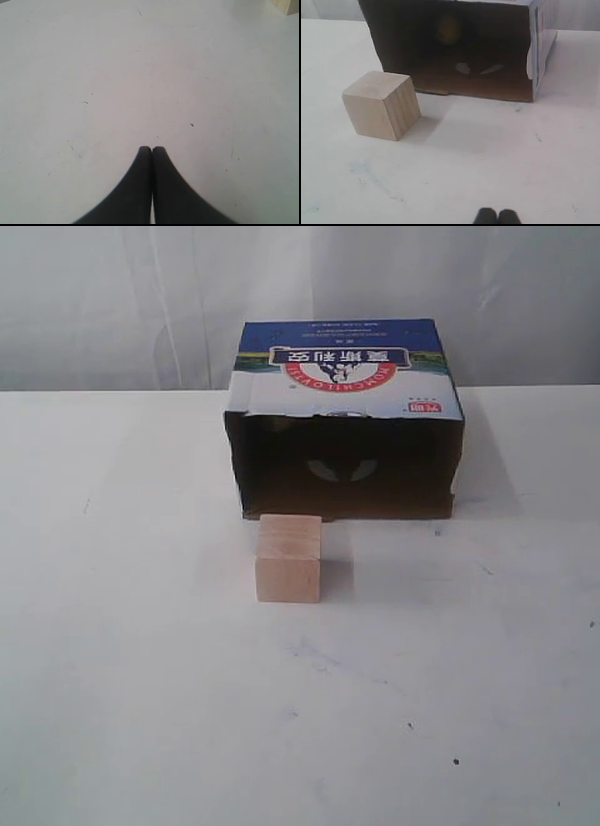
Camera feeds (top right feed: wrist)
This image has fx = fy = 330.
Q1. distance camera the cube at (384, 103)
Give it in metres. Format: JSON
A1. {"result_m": 0.38}

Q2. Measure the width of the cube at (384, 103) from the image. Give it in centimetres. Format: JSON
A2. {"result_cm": 9}

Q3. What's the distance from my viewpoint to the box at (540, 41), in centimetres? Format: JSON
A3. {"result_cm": 46}

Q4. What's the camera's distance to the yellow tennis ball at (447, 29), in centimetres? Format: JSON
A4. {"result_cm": 61}

